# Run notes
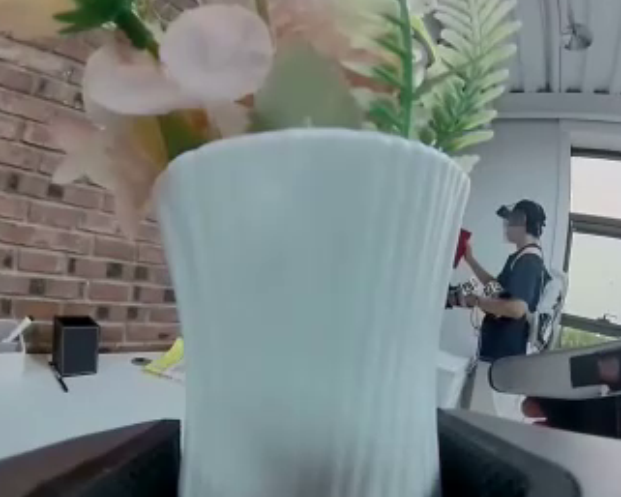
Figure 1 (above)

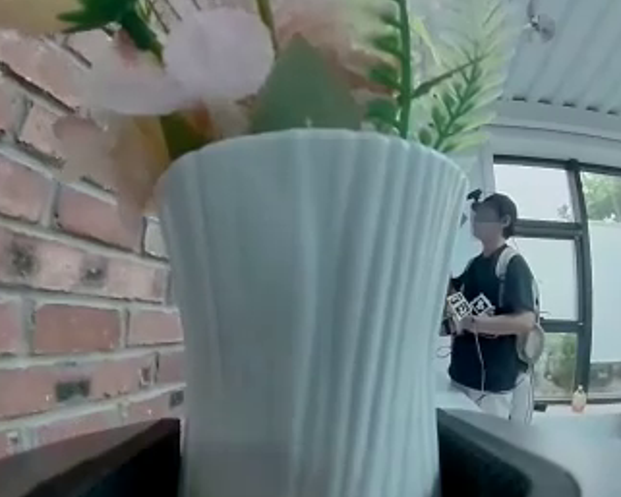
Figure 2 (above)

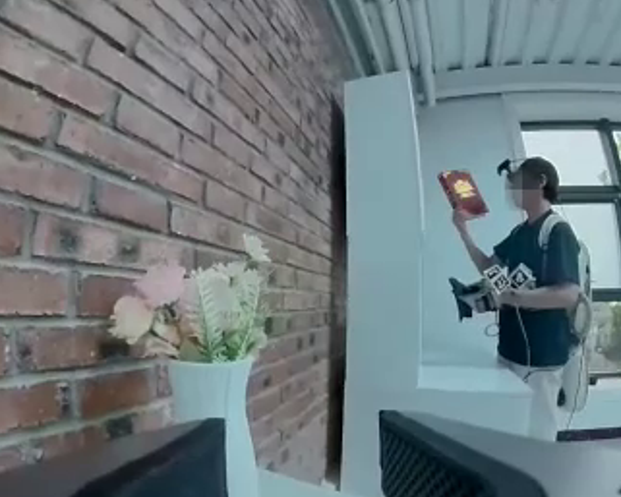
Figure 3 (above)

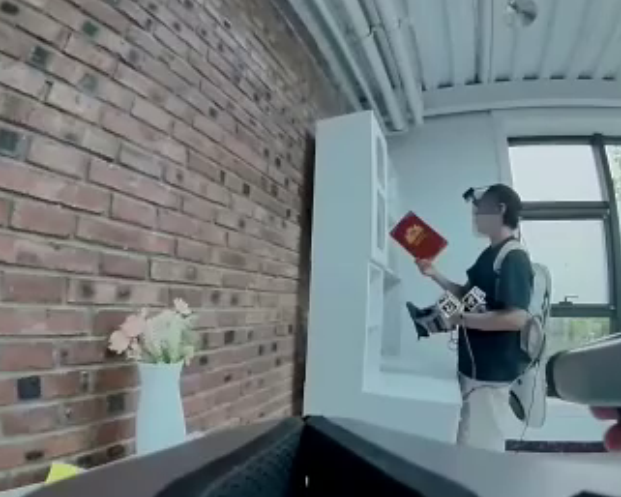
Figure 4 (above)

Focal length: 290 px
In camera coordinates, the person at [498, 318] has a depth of 103.6 cm.
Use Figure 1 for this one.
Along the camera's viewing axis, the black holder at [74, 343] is 49.6 cm out.
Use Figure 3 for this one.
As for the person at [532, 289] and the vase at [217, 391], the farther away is the person.
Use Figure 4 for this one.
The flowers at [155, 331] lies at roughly 41.5 cm from the camera.
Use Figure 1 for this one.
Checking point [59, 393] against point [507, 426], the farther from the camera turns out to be point [59, 393].
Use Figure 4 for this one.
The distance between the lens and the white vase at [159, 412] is 40.3 cm.
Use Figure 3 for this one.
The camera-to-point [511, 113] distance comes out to 199.4 cm.
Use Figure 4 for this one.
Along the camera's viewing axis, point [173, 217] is 66.0 cm out.
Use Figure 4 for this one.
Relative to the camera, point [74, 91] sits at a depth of 43.1 cm.
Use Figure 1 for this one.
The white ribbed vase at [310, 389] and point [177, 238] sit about 4.2 cm from each other.
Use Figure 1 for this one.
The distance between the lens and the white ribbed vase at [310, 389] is 5.0 cm.
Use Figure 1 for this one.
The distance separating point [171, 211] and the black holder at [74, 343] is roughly 67.4 cm.
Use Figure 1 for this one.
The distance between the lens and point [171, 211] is 6.0 cm.
